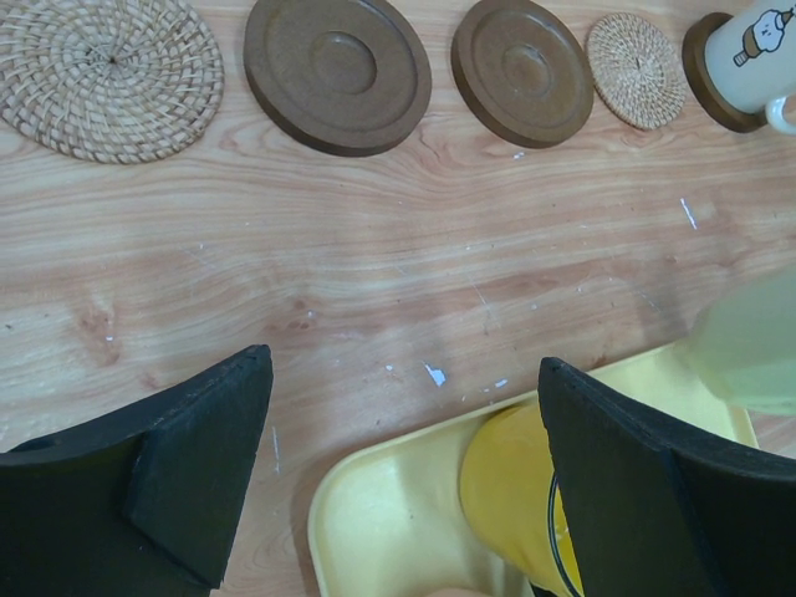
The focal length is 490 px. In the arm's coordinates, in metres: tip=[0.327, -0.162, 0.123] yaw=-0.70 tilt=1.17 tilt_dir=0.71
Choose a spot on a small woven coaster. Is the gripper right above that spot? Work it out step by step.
Small woven coaster: at (637, 67)
Going straight down, the gripper lands at: (330, 390)
Error right in the image: about 0.222 m
Error up in the image: about 0.261 m
Image right, in the arm's axes = (cos(yaw), sin(yaw)) = (cos(-0.70), sin(-0.70)) = (0.765, -0.644)
Image up, in the arm's axes = (-sin(yaw), cos(yaw)) = (0.644, 0.765)
Move = error right * image right + error up * image up = 0.222 * (0.765, -0.644) + 0.261 * (0.644, 0.765) = (0.338, 0.057) m
Goal = tip + move = (0.327, -0.162) + (0.338, 0.057) = (0.665, -0.105) m
Length of the move = sqrt(0.338^2 + 0.057^2) = 0.343 m
Lined up (within 0.02 m)? 0.343 >= 0.02, so no
